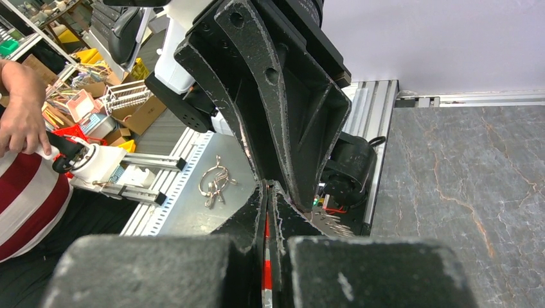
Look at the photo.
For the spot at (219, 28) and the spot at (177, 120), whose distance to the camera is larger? spot at (177, 120)
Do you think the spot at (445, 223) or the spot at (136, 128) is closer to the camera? spot at (445, 223)
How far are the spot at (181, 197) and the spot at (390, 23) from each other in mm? 608
